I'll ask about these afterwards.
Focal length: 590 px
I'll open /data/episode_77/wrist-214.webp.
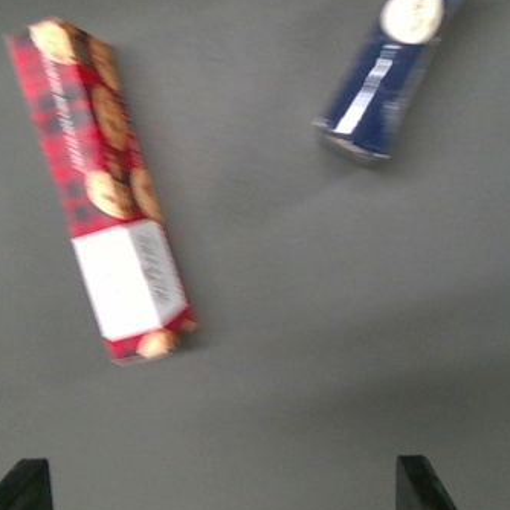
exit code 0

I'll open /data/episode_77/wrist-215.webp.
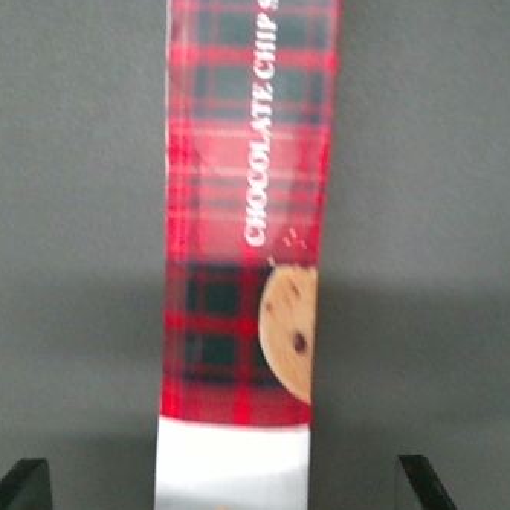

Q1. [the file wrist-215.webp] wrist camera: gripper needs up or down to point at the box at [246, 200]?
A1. Up

